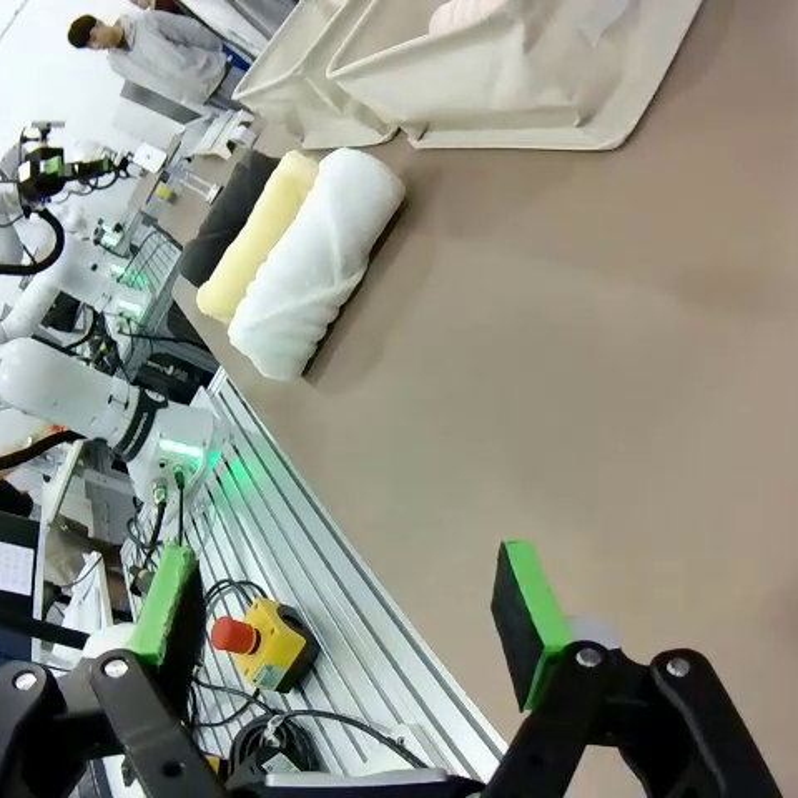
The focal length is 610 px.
Quick check: width of the white towel @ x=313, y=270? I need it in mm.
About 77 mm, judging by the image.
Depth reading at the white towel @ x=313, y=270? I need it in mm.
Maybe 506 mm.
How long do you think the white towel @ x=313, y=270 is? I need it in mm.
Around 208 mm long.
What's the as-the-crow-flies distance from the white towel @ x=313, y=270 to the yellow towel @ x=220, y=295? I need it in mm.
188 mm or so.
